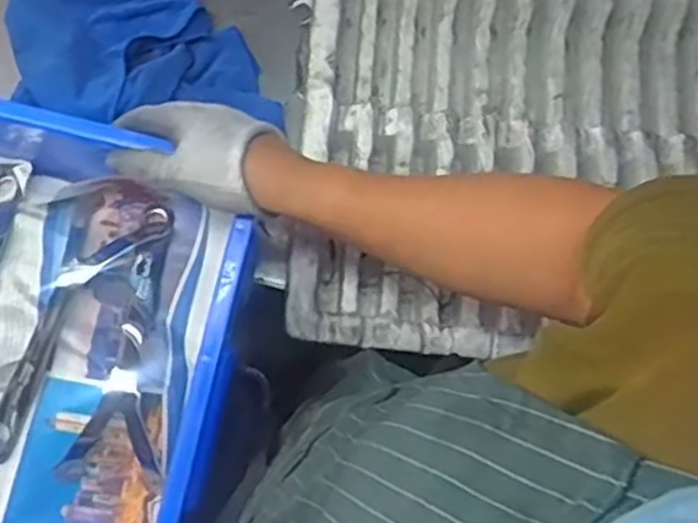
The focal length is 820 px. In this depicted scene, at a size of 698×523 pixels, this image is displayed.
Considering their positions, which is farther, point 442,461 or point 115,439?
point 115,439

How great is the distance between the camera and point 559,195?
0.47 meters

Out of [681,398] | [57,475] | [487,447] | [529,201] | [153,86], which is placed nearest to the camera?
[681,398]

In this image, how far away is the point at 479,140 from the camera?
68.7 centimetres

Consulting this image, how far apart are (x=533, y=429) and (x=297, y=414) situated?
22.2 cm

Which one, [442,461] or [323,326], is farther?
[323,326]

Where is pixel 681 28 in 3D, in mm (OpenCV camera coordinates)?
(297, -210, 740)

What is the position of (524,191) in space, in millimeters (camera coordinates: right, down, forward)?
(99, -41, 473)

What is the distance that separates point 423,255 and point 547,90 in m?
0.30

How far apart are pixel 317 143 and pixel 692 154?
12.42 inches

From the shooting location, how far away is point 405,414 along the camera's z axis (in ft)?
1.18

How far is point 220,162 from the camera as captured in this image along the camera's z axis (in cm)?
50.5

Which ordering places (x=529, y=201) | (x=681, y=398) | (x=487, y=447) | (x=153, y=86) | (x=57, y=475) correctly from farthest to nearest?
1. (x=153, y=86)
2. (x=57, y=475)
3. (x=529, y=201)
4. (x=487, y=447)
5. (x=681, y=398)

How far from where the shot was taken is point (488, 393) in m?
0.32

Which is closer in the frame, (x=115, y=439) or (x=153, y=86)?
(x=115, y=439)

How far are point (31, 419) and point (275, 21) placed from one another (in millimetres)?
428

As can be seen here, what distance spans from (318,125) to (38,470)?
1.141 ft

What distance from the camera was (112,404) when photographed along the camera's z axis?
62.6 centimetres

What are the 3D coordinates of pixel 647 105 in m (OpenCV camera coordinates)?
(0.267, -0.141, 0.749)

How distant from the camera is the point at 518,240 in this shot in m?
0.47

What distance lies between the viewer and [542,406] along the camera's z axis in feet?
0.98

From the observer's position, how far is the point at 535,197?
1.542 feet

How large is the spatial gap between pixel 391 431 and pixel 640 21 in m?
0.54
